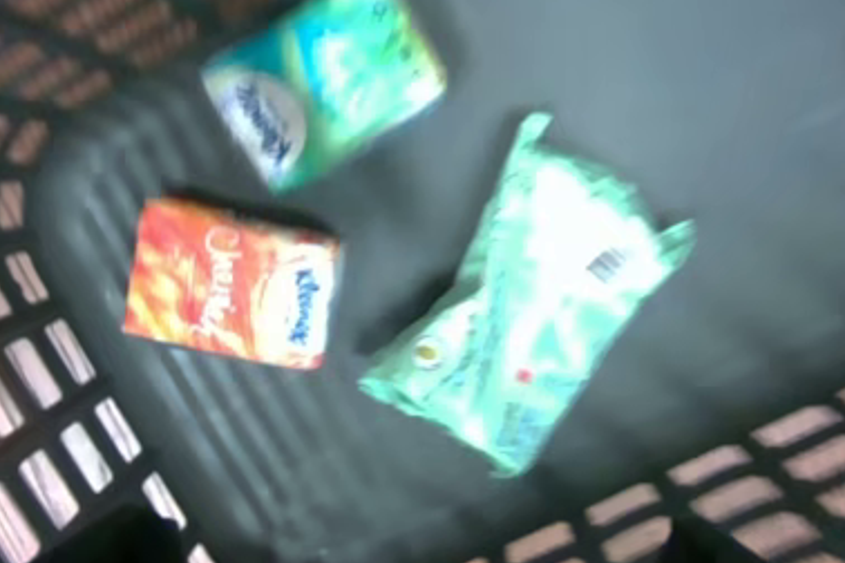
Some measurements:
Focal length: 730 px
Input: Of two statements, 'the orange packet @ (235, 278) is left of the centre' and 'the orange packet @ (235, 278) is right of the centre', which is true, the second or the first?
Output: the first
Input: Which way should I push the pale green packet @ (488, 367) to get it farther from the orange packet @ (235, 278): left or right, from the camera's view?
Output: right
